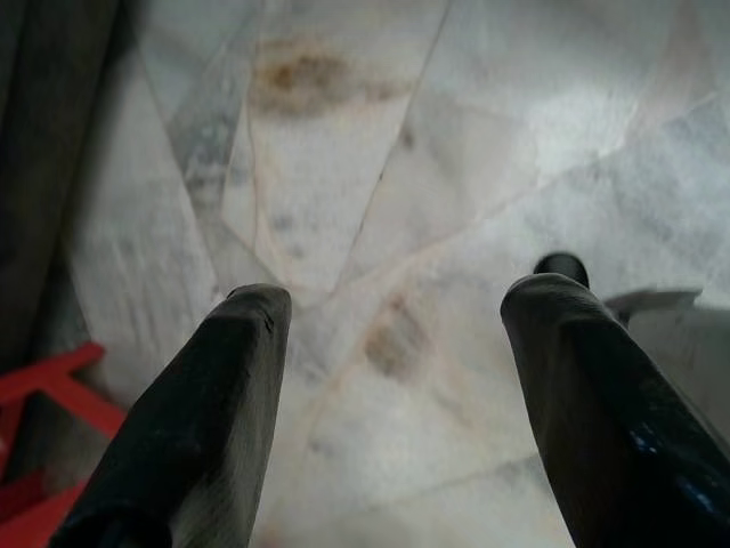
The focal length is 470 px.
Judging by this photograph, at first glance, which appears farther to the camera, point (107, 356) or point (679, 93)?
point (107, 356)

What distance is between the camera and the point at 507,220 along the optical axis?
59.3cm

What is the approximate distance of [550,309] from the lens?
83 millimetres

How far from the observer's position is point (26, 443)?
0.885m

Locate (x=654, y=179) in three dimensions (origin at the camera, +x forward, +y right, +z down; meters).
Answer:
(0.548, 0.343, -0.110)

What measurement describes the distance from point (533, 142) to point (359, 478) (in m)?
0.531

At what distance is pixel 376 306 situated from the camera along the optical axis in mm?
653

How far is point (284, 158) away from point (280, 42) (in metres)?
0.168

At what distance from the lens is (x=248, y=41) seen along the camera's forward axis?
0.685 metres

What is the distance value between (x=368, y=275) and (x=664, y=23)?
0.471m

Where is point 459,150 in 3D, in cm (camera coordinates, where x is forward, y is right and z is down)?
(60.5, 11.9, -16.1)

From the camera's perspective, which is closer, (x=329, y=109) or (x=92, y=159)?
(x=329, y=109)

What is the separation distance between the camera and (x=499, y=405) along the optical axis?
2.016 feet

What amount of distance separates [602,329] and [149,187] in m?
0.809

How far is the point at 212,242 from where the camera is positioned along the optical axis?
2.378ft

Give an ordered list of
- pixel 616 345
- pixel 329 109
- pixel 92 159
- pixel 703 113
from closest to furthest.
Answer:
pixel 616 345 < pixel 703 113 < pixel 329 109 < pixel 92 159

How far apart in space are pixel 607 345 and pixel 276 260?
649 mm

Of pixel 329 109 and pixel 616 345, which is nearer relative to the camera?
pixel 616 345

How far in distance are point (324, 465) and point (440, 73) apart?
58.6cm

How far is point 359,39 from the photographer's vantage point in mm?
635

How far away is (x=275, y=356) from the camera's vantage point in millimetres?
91

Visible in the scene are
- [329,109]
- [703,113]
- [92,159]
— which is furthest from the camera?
[92,159]

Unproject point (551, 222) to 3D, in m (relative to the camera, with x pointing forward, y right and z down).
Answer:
(0.579, 0.231, -0.063)
